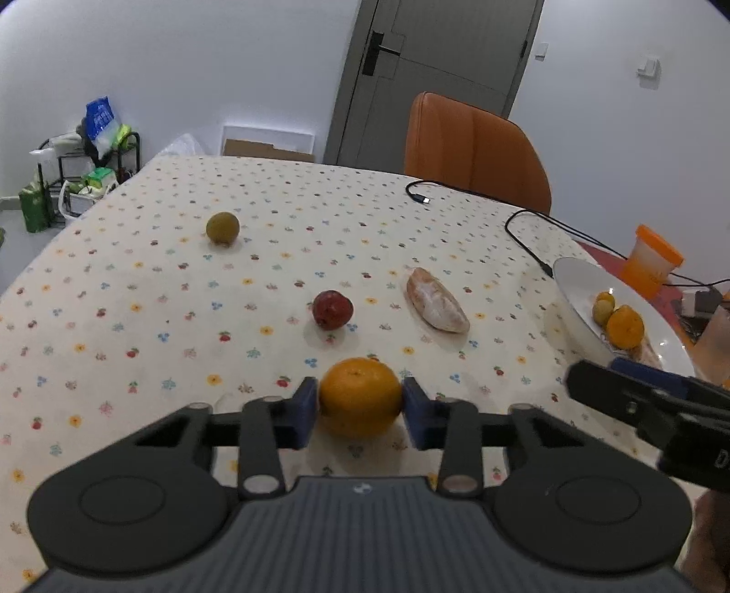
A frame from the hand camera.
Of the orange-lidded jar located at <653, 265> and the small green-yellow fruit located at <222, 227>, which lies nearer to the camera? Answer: The small green-yellow fruit
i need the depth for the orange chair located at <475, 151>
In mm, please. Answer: 689mm
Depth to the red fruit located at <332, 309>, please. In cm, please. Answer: 20cm
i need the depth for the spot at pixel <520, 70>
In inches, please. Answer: 52in
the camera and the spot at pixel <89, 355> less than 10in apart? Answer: Yep
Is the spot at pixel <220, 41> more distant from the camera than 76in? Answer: Nope
